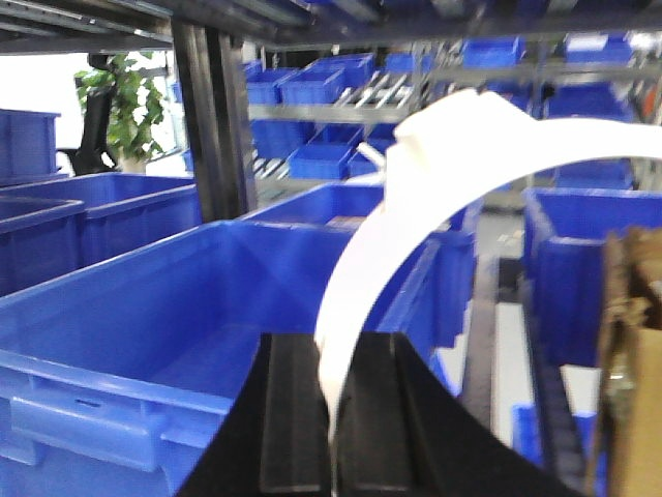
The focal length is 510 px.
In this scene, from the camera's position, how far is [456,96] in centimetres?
11.9

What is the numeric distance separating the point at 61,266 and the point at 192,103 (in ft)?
1.125

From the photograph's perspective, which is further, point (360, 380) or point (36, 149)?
point (36, 149)

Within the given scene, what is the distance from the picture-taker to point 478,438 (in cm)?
7.9

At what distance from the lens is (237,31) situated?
2.922ft

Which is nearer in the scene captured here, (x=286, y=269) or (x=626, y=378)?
(x=626, y=378)

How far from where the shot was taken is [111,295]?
52.2 cm

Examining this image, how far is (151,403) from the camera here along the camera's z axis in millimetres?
291

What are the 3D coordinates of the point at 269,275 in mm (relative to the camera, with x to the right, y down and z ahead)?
(-87, 66, 736)

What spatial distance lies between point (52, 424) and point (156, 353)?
0.968ft

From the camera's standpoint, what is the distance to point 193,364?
62.2 cm

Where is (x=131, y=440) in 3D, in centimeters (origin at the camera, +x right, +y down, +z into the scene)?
(-11.1, 11.8, 28.6)

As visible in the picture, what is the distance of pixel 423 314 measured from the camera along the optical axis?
531mm

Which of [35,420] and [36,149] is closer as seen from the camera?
[35,420]

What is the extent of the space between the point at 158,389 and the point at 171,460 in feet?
0.137

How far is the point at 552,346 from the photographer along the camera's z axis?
0.659 meters

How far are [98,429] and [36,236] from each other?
0.584m
